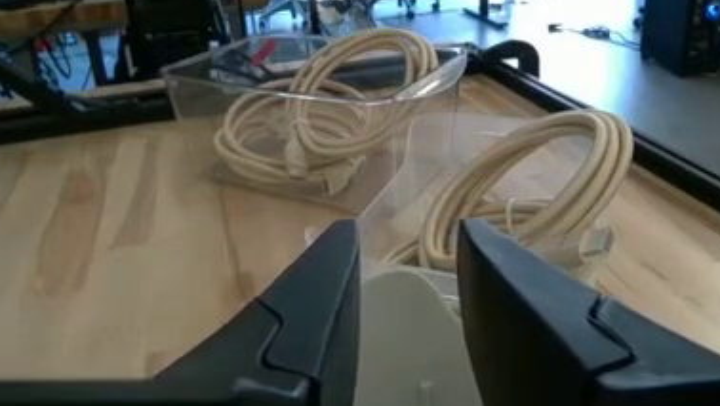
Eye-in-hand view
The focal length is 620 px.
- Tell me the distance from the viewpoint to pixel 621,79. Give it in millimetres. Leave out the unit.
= 3238
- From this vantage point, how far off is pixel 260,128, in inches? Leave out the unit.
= 21
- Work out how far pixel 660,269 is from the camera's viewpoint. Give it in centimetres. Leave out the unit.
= 40
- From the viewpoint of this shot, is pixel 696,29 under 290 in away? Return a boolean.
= True
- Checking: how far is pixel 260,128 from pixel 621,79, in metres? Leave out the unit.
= 3.13
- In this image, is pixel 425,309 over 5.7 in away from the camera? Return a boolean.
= True
